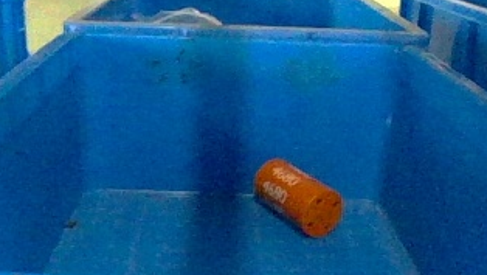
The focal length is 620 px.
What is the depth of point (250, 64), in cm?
57.0
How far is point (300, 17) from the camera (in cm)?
100.7
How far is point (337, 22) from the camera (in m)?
0.95
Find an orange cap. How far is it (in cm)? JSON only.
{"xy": [293, 193], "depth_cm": 54.3}
